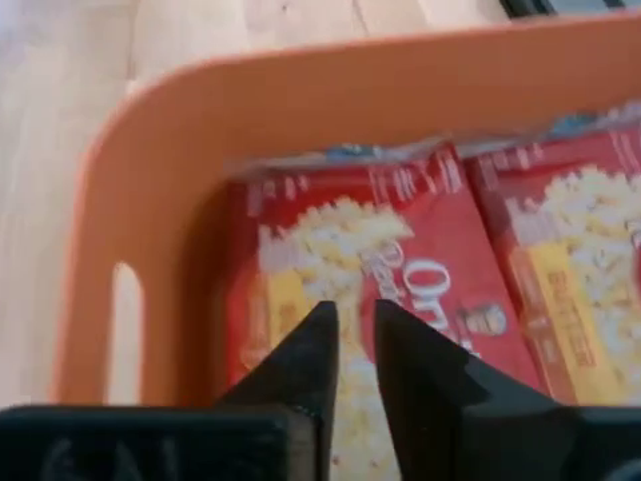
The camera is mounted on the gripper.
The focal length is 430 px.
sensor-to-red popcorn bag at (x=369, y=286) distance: 6 in
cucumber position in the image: can't see any cucumber
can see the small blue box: NO
